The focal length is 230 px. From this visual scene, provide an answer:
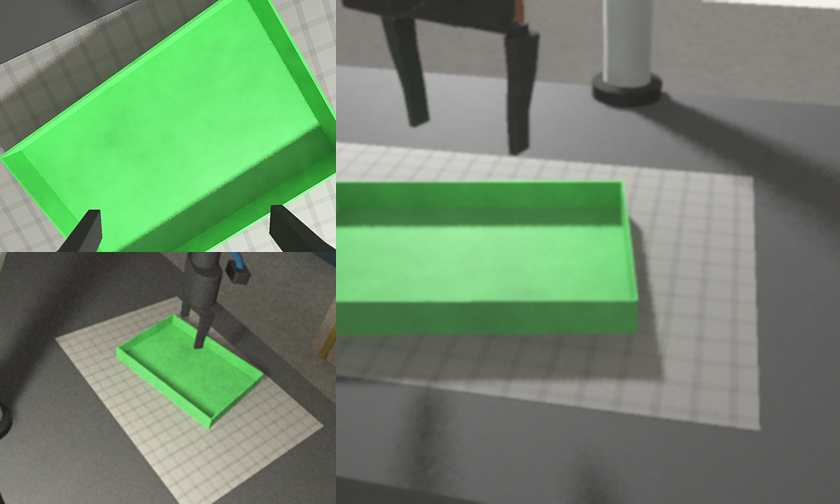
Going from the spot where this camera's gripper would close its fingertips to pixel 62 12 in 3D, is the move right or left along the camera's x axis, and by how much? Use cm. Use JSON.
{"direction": "left", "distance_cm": 10.8}

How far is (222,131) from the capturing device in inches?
8.85

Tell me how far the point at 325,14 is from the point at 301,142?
0.12 meters

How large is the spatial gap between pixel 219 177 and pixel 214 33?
5.54 inches

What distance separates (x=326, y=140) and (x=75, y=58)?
0.854ft

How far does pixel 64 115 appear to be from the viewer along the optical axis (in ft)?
0.66

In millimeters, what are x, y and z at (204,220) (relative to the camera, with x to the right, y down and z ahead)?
(38, 101, 240)

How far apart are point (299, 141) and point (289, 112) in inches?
1.24

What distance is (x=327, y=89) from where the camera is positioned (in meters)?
0.22

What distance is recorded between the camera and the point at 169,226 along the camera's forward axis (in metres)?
0.24

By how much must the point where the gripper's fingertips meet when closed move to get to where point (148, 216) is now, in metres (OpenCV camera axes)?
(-0.031, 0.044, 0.117)

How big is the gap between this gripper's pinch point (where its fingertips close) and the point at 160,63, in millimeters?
146

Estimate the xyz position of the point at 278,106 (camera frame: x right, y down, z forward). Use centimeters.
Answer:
(10.8, -1.9, 22.1)

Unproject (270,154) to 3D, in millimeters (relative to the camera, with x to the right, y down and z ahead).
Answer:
(104, 29, 229)

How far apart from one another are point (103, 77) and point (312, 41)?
0.20 meters

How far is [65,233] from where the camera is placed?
0.700 ft

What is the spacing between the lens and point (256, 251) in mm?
249

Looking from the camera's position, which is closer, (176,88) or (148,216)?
(176,88)

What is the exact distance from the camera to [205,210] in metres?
0.24

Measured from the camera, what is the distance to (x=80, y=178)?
232 mm

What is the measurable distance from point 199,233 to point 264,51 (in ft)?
0.65

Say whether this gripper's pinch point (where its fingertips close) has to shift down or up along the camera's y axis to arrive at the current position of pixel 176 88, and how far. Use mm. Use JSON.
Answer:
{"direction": "up", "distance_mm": 88}

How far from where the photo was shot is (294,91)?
21.9 centimetres

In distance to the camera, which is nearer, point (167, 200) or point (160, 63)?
point (160, 63)

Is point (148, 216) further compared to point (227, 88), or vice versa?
point (148, 216)
